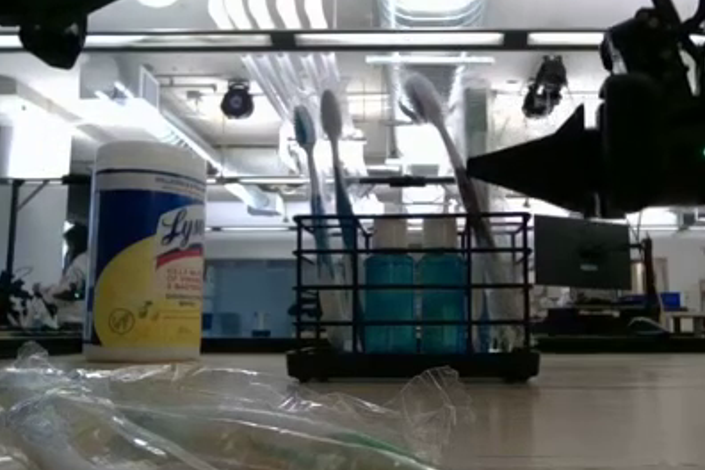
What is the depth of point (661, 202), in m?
0.338
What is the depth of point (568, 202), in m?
0.335
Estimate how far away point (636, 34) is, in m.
0.310
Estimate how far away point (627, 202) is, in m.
0.268
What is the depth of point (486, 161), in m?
0.361
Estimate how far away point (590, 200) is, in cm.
44.1
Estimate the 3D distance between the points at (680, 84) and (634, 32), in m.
0.040
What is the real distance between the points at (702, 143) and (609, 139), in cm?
8.6
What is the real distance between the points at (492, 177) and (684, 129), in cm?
11.0
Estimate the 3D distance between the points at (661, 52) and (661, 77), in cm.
1.4
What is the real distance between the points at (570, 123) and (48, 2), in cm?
35.5
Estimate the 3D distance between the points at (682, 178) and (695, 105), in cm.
4.0
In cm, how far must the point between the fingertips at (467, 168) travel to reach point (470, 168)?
0.6
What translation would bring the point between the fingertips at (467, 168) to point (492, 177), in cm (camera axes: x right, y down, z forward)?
1.4, 0.7, -1.2
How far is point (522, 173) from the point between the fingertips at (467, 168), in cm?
3.8
